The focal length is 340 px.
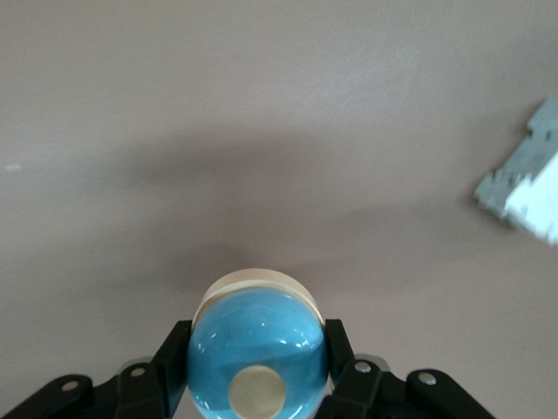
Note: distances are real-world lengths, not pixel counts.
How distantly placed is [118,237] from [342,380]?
0.191m

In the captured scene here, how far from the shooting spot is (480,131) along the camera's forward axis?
211 millimetres

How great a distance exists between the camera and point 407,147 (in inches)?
8.46

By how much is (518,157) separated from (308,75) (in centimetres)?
13.7

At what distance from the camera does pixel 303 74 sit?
0.677 ft

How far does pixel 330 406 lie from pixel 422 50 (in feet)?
0.654

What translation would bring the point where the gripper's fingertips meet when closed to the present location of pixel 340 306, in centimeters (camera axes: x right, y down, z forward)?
(5.4, 1.0, 8.2)

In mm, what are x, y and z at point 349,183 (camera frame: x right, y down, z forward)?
(45, -18, 222)

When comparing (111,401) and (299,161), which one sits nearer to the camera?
(111,401)

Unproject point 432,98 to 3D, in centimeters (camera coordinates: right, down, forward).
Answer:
(9.3, -7.0, 20.7)

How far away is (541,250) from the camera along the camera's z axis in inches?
9.04

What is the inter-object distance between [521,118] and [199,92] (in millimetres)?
202

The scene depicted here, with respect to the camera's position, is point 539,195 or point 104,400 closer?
point 104,400

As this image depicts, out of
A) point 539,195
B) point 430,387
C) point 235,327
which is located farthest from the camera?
point 539,195

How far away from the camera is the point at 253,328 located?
0.120 m

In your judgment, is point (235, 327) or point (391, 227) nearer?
point (235, 327)

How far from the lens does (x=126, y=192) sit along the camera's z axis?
22.9 centimetres

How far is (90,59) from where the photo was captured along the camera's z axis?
0.682 ft

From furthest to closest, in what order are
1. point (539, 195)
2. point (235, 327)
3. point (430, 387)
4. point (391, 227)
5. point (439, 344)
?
1. point (439, 344)
2. point (391, 227)
3. point (539, 195)
4. point (235, 327)
5. point (430, 387)

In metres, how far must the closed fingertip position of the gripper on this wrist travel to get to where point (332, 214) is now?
0.097

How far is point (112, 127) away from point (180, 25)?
0.078 meters

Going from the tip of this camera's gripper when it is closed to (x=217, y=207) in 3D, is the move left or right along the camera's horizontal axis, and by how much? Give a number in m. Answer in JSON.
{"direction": "left", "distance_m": 0.032}

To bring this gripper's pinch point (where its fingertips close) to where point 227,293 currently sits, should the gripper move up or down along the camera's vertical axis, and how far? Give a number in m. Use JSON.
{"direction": "up", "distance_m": 0.025}

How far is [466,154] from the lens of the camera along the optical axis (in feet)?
0.704

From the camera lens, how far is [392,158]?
0.217m

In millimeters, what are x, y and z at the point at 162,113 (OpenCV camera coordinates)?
(-76, -62, 215)

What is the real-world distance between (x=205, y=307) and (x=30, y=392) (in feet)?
0.793
